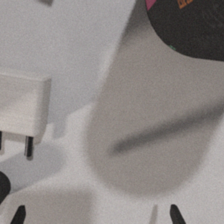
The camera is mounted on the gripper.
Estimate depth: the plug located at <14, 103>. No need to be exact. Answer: about 12 cm
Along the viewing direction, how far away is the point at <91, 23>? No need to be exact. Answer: about 13 cm
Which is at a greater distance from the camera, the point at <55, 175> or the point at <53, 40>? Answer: the point at <55, 175>
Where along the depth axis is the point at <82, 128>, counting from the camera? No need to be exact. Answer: about 14 cm
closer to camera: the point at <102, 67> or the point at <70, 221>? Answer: the point at <102, 67>
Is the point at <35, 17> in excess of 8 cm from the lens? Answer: yes
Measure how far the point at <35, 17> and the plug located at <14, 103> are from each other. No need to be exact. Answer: about 5 cm
